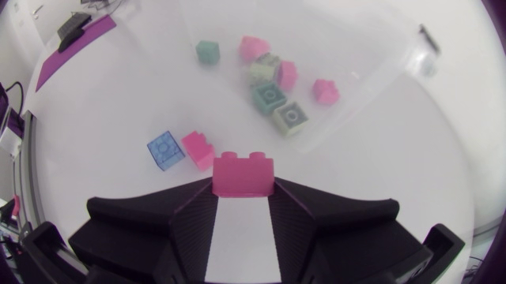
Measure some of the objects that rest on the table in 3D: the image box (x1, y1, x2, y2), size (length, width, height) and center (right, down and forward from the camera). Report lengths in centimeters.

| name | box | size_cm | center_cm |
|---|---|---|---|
| blue toy brick | [147, 132, 185, 170] | [3.3, 3.1, 1.9] | [-9.5, 1.2, 18.4] |

